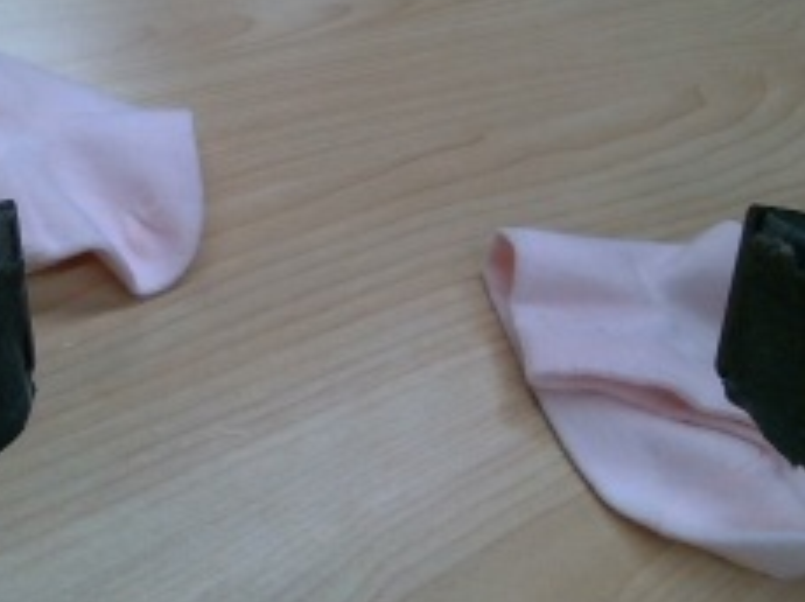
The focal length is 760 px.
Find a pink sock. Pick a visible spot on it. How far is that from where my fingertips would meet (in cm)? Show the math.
Where the fingertips would meet: at (362, 274), depth ≈ 11.4 cm
Pink sock: at (610, 306), depth ≈ 21.6 cm
Ahead = object depth - fingertip depth = 21.6 - 11.4 = 10.2 cm
Right of the fingertips ≈ 7.9 cm
Down from the fingertips ≈ 1.6 cm
Straight-line distance = √(ahead² + right² + down²) = √(10.2² + 7.9² + 1.6²) = 13.0 cm
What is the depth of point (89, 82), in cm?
25.9
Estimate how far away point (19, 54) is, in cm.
26.3
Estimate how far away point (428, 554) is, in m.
0.164
